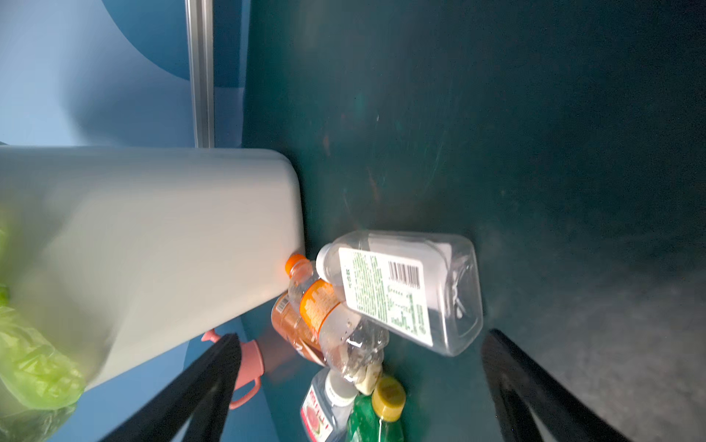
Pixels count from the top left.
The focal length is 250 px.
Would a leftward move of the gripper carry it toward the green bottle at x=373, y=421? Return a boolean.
false
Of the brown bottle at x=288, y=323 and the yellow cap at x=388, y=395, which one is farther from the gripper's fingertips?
the brown bottle
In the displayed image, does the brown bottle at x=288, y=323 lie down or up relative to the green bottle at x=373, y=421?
up
